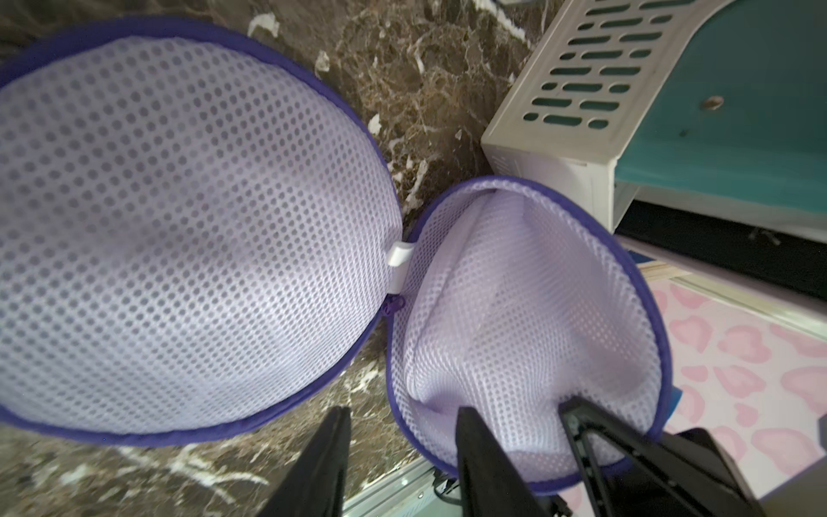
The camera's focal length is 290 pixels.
Question: How far ahead of the fingertips, in the direction they point, is the laundry bag at 208,264, in metres? Answer in JSON.
Answer: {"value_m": 0.035}

Question: How far must the arm move sideways so the gripper is aligned with the laundry bag at 208,264, in metres? Answer in JSON. Use signs: + is right.
Answer: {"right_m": -0.075}

Question: What vertical offset, in the gripper frame, lies between the laundry bag at 208,264 and the gripper's approach axis, in metres? Answer in JSON. Use signs: + is down.
Answer: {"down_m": -0.036}

